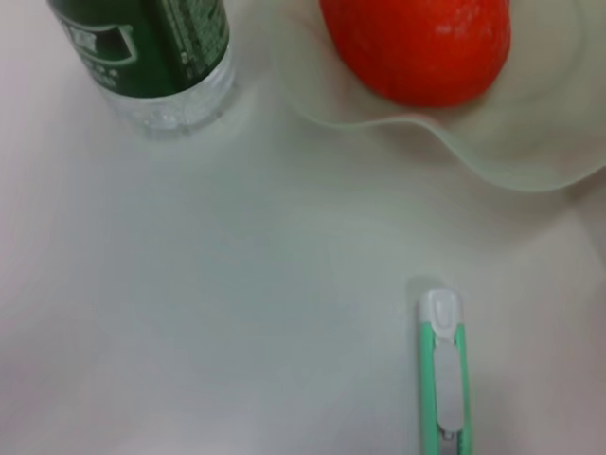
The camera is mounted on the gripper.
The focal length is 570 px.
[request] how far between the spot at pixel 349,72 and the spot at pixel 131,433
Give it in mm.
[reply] about 164 millimeters
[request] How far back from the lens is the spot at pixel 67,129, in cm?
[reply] about 25.0 centimeters
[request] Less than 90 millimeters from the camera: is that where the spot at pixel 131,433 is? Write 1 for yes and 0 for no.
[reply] 0
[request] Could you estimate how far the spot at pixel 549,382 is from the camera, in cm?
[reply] about 20.2 centimeters
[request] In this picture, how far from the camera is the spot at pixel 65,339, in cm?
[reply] about 21.4 centimeters
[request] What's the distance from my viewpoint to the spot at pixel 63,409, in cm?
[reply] about 20.4 centimeters
